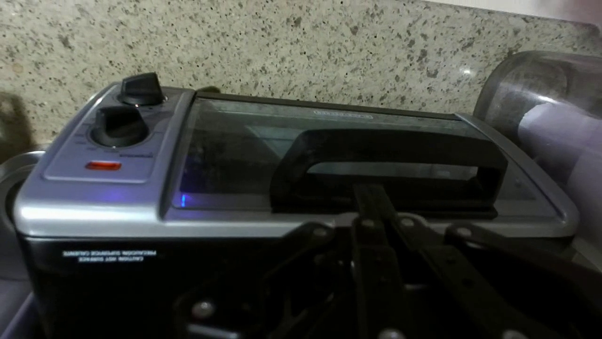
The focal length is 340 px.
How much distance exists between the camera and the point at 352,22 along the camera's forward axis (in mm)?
374

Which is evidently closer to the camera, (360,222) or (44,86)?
(360,222)

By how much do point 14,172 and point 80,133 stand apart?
187 mm

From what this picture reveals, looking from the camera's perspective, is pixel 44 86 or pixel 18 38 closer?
pixel 18 38

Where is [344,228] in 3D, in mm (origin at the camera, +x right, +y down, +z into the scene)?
(16, 22, 133)

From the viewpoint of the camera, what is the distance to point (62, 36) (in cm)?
33.5

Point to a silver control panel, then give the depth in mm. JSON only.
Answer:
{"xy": [136, 170], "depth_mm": 221}

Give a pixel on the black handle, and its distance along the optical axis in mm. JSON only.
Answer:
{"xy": [399, 145], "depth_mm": 207}

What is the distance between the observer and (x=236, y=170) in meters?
0.248

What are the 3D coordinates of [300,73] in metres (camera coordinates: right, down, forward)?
(-0.003, -0.109, 0.389)

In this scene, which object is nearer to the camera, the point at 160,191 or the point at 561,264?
the point at 561,264

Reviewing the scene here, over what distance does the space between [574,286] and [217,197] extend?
184mm

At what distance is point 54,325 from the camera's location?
22.4 cm

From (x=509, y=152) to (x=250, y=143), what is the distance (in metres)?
0.240

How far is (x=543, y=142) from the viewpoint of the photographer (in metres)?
0.366

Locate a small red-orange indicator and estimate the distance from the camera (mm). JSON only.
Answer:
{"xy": [102, 165], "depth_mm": 220}

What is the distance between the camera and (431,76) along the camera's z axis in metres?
0.417

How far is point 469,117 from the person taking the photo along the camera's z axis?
39.1cm

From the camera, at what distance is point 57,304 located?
216 mm

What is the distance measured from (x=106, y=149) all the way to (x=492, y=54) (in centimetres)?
42.5
